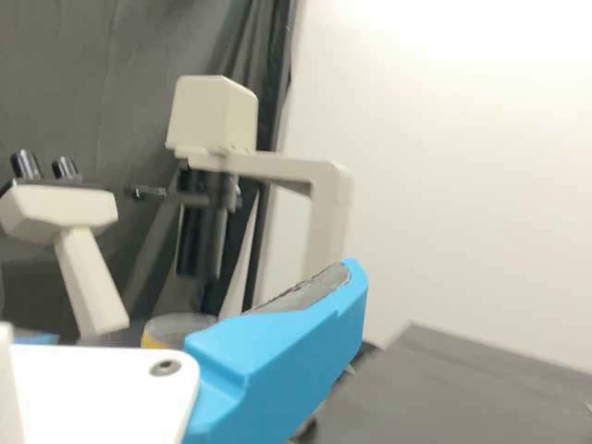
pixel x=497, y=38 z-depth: 84.4 cm
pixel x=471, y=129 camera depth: 86.1 cm
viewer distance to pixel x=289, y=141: 104.9 cm
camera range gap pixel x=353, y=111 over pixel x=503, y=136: 14.2 cm
